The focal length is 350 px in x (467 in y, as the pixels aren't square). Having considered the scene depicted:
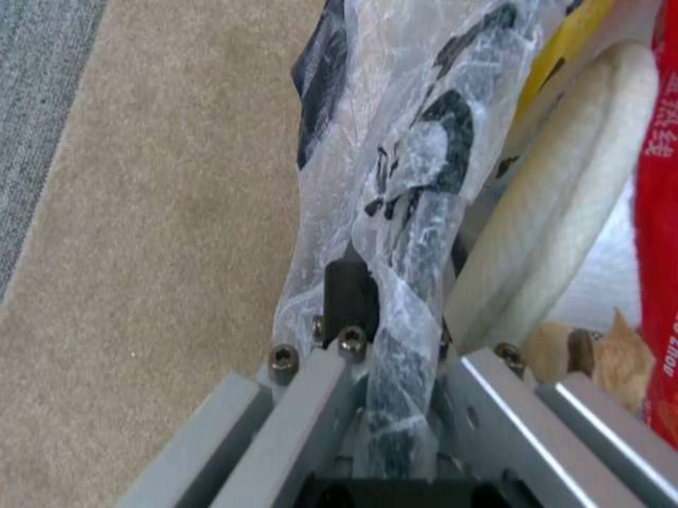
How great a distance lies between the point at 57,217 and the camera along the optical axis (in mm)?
399

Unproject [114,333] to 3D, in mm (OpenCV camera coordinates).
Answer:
(-253, 64, 382)

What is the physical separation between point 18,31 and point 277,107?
0.339m

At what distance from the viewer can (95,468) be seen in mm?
356

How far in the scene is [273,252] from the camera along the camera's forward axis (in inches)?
15.91

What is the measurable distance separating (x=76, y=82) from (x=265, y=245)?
287 millimetres

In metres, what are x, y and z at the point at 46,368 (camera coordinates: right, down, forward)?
(-0.322, 0.092, 0.373)

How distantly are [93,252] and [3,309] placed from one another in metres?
0.106

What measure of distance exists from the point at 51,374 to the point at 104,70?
27.9cm

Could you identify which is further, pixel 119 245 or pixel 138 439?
pixel 119 245

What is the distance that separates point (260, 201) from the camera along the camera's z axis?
413 mm

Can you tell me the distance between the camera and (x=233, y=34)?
0.441m

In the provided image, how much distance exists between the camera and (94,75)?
42.5 centimetres

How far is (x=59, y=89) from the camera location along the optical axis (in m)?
0.422

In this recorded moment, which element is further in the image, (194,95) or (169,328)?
(194,95)

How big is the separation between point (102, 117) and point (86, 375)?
0.232 metres

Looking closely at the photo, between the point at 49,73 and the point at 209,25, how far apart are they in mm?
202

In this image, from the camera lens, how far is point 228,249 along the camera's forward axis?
0.402 metres

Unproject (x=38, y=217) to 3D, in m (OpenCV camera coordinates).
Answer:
(-0.354, -0.035, 0.399)

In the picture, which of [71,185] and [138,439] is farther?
[71,185]

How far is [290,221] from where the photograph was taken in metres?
0.411
